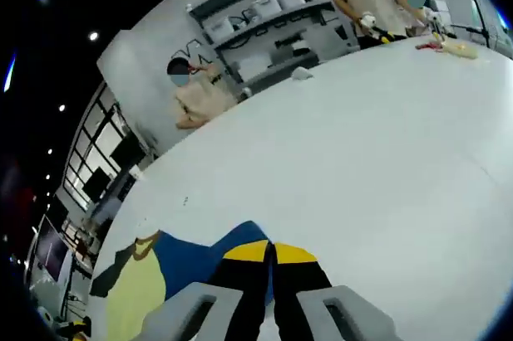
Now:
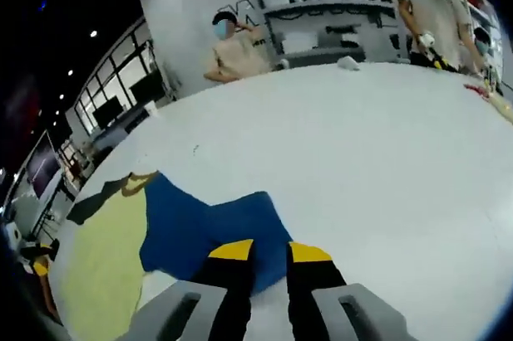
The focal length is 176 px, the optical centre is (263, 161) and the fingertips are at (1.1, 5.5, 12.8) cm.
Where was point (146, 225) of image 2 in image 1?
[164, 282]
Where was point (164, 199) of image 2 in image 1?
[172, 254]
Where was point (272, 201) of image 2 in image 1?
[259, 225]
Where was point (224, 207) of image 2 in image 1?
[221, 243]
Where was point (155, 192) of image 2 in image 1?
[163, 250]
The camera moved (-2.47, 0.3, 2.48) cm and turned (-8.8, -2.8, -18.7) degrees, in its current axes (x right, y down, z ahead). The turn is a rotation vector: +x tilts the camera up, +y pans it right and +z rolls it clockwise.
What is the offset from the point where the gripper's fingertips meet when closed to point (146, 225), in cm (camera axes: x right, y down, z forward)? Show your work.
Same point in image 1: (164, 282)
Lens distortion: too large to triangulate
Estimated depth ≈ 21.6 cm
Right of the camera ≈ -18.1 cm
Down from the camera ≈ 10.0 cm
Offset = (right, down, depth) − fingertips = (-18.1, 10.0, 21.6) − (1.1, 5.5, 12.8) = (-19.2, 4.5, 8.8) cm
Between the fingers? no
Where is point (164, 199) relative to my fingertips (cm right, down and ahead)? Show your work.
Same point in image 1: (172, 254)
Lens distortion: too large to triangulate
Estimated depth ≈ 25.4 cm
Right of the camera ≈ -16.5 cm
Down from the camera ≈ 6.4 cm
Offset = (right, down, depth) − fingertips = (-16.5, 6.4, 25.4) − (1.1, 5.5, 12.8) = (-17.6, 0.9, 12.6) cm
Between the fingers? no
